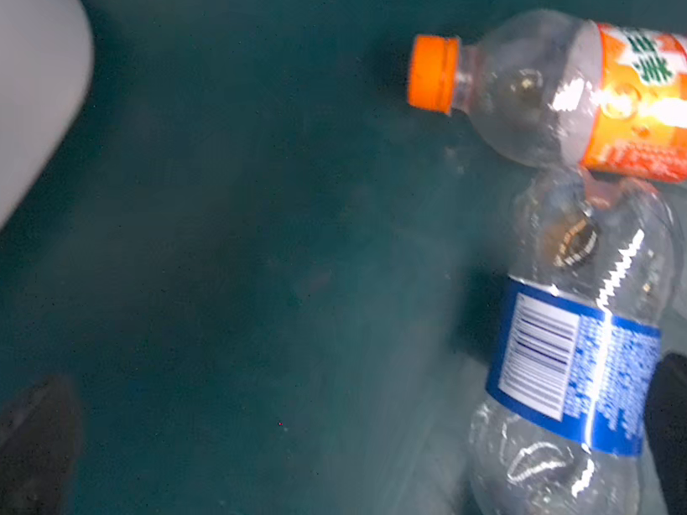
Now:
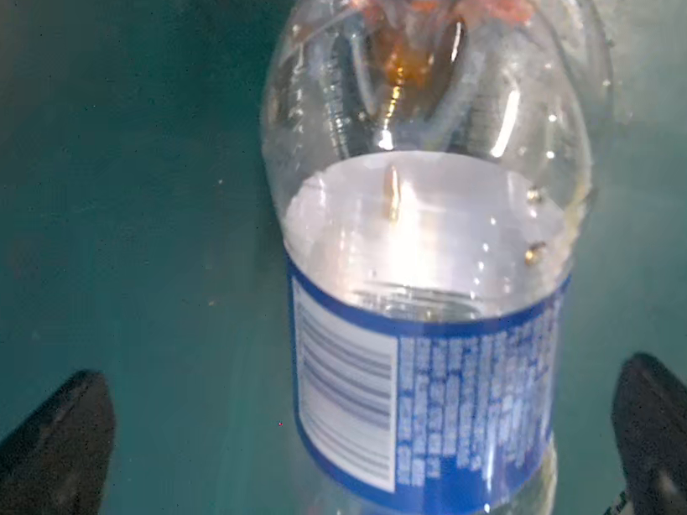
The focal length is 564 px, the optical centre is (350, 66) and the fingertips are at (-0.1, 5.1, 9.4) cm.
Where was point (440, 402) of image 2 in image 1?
[595, 361]
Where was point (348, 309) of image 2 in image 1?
[551, 298]
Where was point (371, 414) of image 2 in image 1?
[555, 363]
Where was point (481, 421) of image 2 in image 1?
[613, 384]
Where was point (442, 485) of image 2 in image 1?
[588, 419]
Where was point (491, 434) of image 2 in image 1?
[618, 397]
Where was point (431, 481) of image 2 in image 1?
[582, 415]
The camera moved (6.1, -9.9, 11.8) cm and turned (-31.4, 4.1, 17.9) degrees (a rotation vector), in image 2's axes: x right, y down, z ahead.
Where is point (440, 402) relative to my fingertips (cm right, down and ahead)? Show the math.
Same point in image 1: (595, 361)
Lens distortion: small
With the camera's turn undone = (595, 361) rotated by (31.4, -4.1, -17.9) degrees = (555, -42)
Parallax in y = -42 - 402 = -444 px
Pixels from centre = -42 - 66 = -108 px
Depth = (focal length * move down - pixels from centre * move ahead) / parallax = (564 * (-9.9) - (-108) * 11.8) / (-444) = (-5583.6 - (-1274.4)) / (-444) = -4309.2 / (-444) = 9.7 cm
Right of the camera: about 1.6 cm
Down from the camera: about 5.4 cm
Offset = (right, down, depth) - fingertips = (1.6, 5.4, 9.7) - (-0.1, 5.1, 9.4) = (1.7, 0.3, 0.3) cm
Would the fingertips close on that exact spot? yes
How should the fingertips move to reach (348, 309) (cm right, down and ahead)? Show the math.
Same point in image 1: (551, 298)
Lens distortion: small
With the camera's turn undone = (551, 298) rotated by (31.4, -4.1, -17.9) degrees = (510, -83)
Parallax in y = -83 - 309 = -392 px
Pixels from centre = -83 - 66 = -149 px
Depth = (focal length * move down - pixels from centre * move ahead) / parallax = (564 * (-9.9) - (-149) * 11.8) / (-392) = (-5583.6 - (-1758.2)) / (-392) = -3825.4 / (-392) = 9.8 cm
Right of the camera: about 0.0 cm
Down from the camera: about 3.9 cm
Offset = (right, down, depth) - fingertips = (0.0, 3.9, 9.8) - (-0.1, 5.1, 9.4) = (0.1, -1.2, 0.4) cm
Would the fingertips close on that exact spot? maybe
